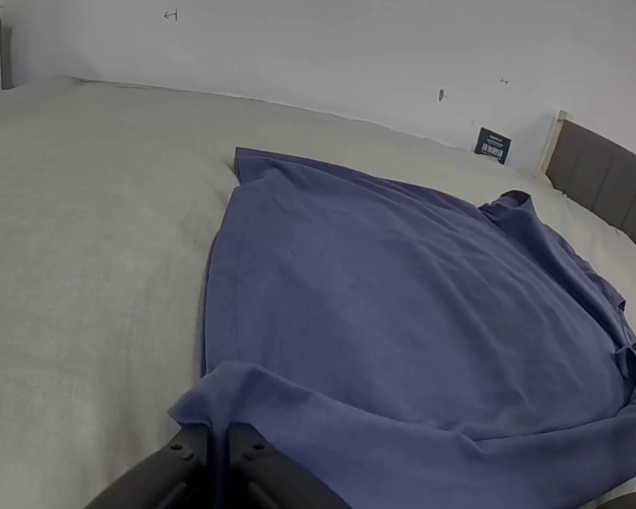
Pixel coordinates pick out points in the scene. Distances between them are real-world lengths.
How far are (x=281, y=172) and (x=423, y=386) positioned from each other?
28.6 cm

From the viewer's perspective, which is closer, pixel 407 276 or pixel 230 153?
pixel 407 276

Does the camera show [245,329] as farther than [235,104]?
No

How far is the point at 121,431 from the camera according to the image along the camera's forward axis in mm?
129

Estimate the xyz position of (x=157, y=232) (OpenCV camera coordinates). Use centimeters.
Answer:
(-13.0, -1.9, 26.3)

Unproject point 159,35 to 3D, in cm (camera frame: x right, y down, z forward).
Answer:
(-47.2, -74.8, 93.6)

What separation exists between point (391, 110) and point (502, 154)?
22.12 inches

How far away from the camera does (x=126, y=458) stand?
0.393 feet

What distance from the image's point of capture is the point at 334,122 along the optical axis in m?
0.923

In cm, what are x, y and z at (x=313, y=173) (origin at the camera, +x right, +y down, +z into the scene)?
(-0.4, -9.7, 41.7)

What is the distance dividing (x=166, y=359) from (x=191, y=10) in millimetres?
1178

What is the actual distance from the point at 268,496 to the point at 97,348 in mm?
146

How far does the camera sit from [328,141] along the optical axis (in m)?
0.676

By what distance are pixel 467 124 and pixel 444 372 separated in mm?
1330

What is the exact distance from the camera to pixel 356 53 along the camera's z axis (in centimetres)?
109.3

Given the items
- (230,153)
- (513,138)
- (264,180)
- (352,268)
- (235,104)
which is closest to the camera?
(352,268)

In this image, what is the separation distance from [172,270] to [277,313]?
8.2 cm

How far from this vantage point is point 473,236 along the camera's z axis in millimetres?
416

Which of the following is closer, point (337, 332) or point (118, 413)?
point (118, 413)

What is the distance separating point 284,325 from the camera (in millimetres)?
216

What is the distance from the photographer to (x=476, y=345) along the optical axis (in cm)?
25.4

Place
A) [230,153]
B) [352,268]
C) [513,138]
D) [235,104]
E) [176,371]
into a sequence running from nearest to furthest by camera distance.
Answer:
[176,371]
[352,268]
[230,153]
[235,104]
[513,138]

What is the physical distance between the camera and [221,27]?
96.8 cm
